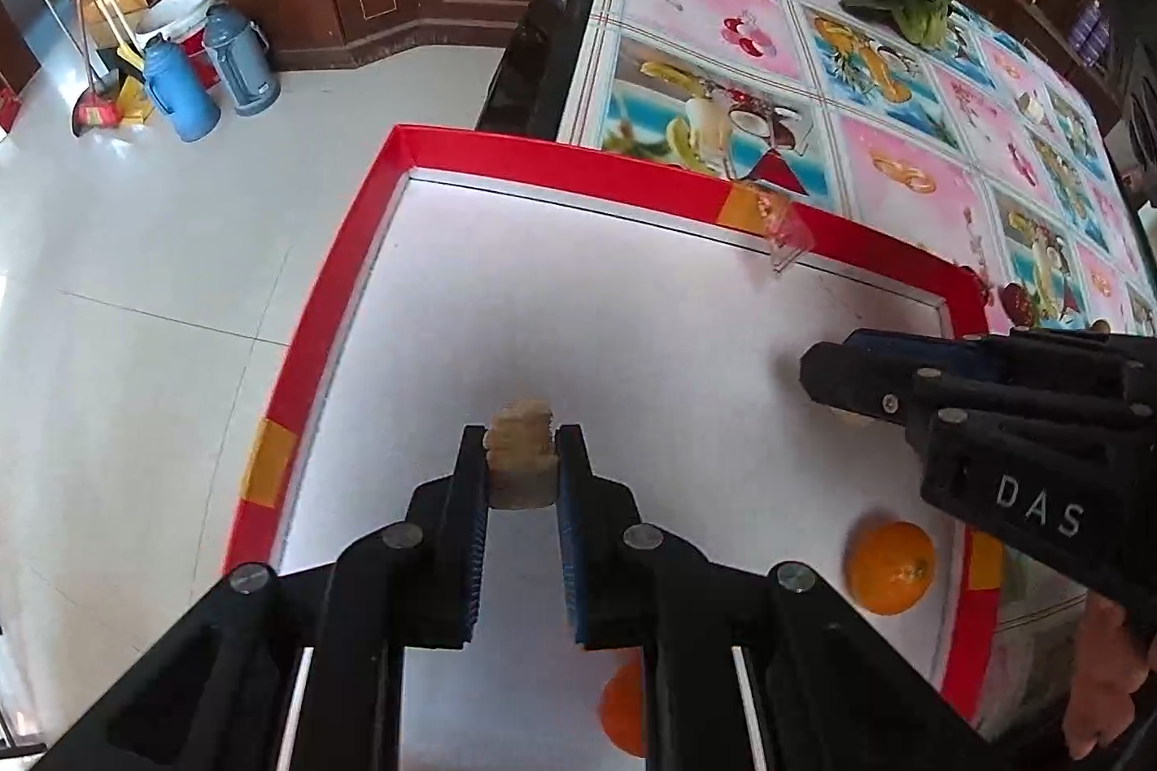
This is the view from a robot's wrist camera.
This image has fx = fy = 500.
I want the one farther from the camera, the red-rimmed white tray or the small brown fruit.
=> the red-rimmed white tray
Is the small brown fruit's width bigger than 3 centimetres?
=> no
